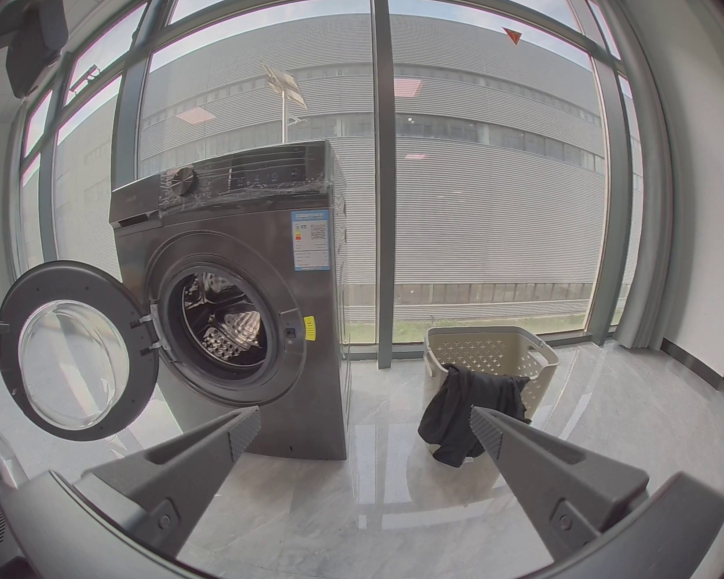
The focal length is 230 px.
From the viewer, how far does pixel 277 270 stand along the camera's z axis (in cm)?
42.8

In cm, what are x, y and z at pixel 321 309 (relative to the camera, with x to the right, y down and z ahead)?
(-8.0, 4.0, 45.2)

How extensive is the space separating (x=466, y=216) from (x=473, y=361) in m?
0.658

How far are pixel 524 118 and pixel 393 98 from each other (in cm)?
69.4

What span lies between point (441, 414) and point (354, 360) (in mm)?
709

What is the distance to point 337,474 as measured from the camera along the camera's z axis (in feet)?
1.856

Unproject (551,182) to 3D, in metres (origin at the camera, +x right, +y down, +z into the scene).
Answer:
(1.004, -0.572, 0.934)

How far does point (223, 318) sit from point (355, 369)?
2.153ft

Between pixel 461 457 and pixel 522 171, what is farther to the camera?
pixel 522 171

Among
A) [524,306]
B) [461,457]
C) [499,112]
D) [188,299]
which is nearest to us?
[461,457]

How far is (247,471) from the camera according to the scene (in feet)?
1.785

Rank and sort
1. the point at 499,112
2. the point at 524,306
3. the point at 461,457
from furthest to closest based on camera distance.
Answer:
the point at 524,306 > the point at 499,112 > the point at 461,457

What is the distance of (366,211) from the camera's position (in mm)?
1007

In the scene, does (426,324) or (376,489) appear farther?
(426,324)

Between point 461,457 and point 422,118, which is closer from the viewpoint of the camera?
point 461,457

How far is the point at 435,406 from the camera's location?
1.763ft

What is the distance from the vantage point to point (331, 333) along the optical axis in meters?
0.468

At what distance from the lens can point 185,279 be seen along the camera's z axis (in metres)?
0.472

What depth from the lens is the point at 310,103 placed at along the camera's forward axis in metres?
0.866

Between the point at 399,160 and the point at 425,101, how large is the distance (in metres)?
0.306

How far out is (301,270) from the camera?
428mm

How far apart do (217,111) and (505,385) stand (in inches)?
64.26

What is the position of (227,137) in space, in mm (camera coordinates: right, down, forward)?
(-662, -758, 906)
